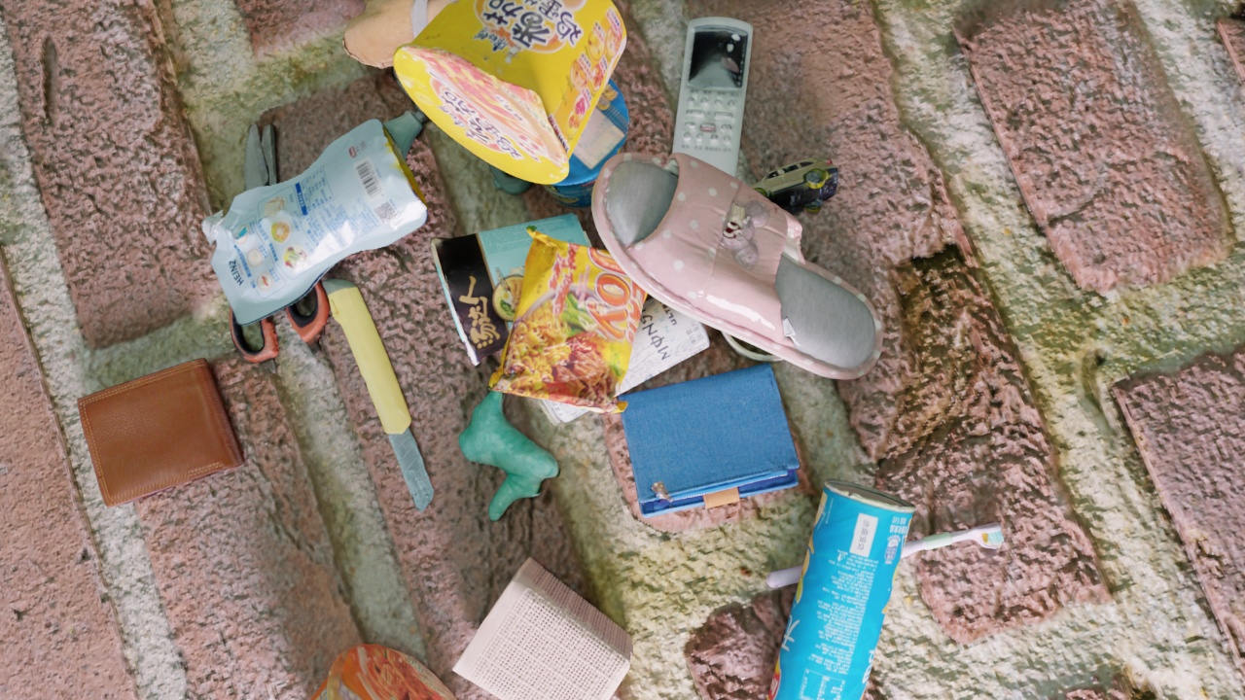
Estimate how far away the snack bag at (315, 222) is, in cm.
76.1
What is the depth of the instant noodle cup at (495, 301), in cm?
72.6
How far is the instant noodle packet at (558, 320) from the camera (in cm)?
67.1
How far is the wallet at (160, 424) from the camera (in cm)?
77.2
